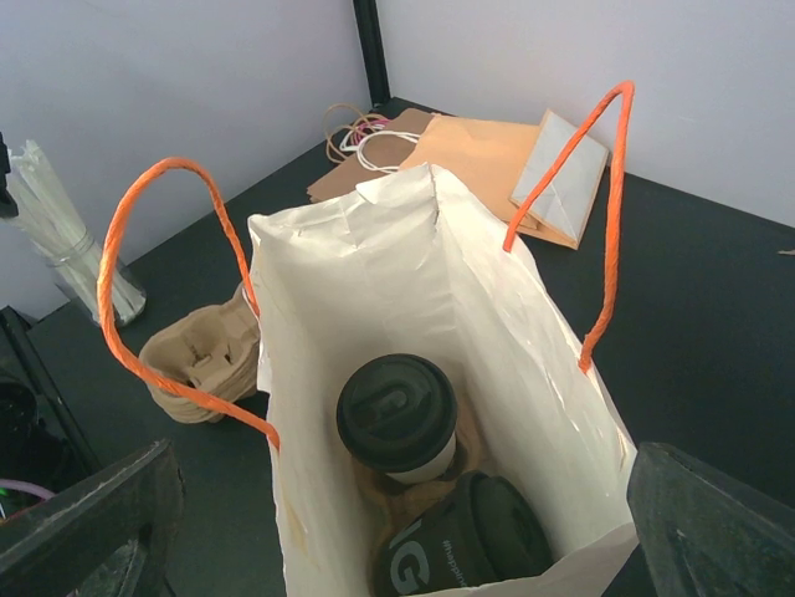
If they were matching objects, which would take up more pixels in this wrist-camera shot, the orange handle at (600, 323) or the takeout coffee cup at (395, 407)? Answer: The orange handle.
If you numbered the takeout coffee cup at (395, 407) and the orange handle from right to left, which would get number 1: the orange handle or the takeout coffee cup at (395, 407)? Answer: The orange handle.
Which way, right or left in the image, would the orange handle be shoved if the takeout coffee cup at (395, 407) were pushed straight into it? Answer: Right.
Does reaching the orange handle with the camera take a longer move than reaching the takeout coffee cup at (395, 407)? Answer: No.
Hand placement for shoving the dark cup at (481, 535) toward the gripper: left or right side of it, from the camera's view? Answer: Right.
